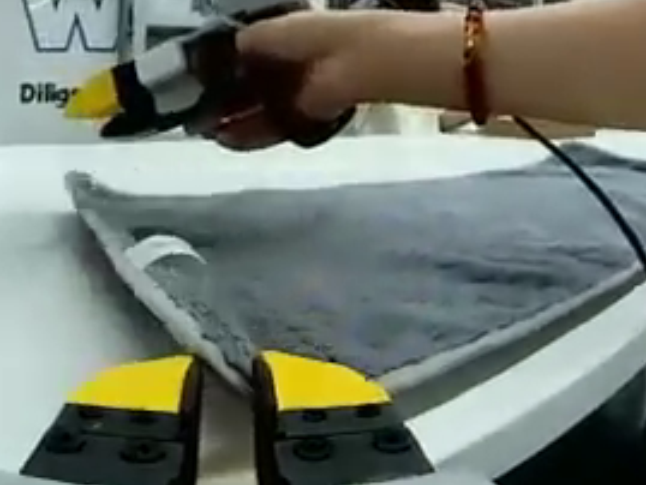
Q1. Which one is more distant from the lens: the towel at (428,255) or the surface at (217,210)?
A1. The surface at (217,210).

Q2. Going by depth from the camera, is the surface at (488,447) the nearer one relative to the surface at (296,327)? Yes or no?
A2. Yes.

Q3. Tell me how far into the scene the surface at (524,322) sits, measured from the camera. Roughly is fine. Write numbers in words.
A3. One hundred ninety-three millimetres.

